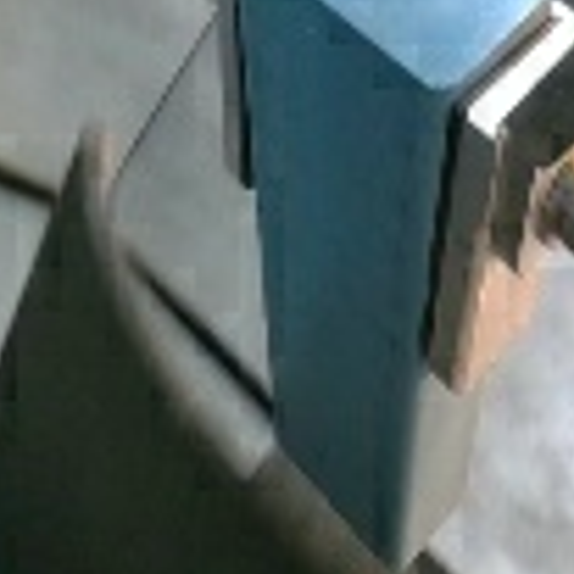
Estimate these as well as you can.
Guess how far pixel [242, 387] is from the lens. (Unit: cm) ~42.6 cm.
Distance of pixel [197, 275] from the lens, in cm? ~46.5 cm.
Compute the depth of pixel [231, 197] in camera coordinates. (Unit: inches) ~19.6 in.
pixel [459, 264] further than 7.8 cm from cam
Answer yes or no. Yes.
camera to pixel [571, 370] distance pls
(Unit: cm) ~40.7 cm.
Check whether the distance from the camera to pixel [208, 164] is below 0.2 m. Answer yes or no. No.
